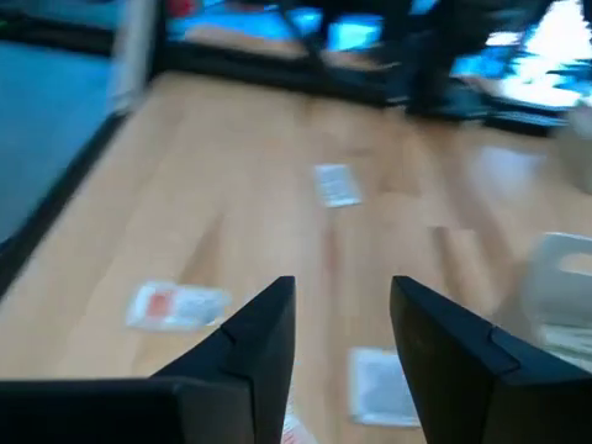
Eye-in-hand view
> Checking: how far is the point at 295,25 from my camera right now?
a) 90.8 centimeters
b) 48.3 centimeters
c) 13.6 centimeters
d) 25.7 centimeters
b)
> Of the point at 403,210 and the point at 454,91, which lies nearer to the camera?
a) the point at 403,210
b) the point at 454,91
a)
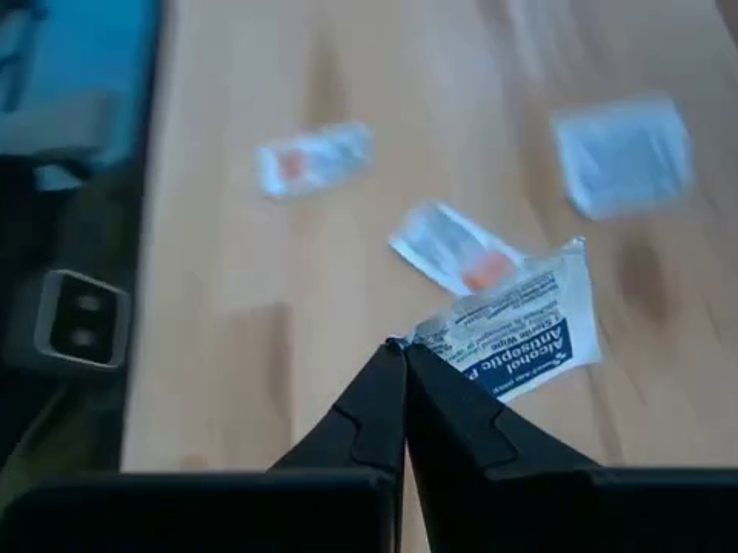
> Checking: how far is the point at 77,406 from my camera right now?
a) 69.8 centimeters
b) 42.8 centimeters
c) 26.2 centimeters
c)
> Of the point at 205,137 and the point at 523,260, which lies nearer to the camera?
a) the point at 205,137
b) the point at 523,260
b)
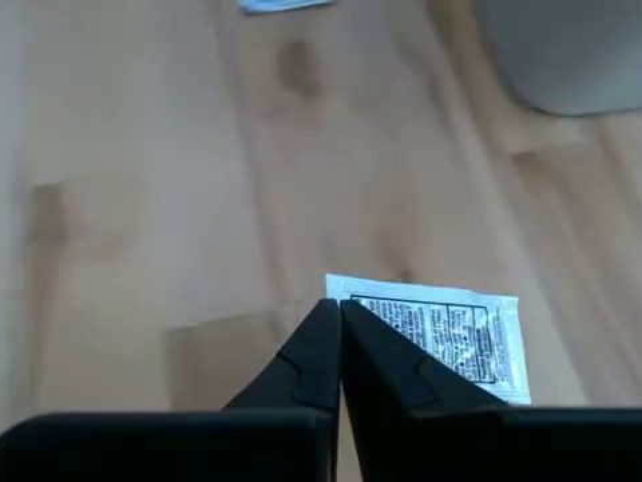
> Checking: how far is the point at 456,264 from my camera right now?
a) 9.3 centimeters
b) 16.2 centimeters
b)
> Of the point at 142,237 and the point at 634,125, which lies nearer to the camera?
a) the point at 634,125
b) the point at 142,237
b)
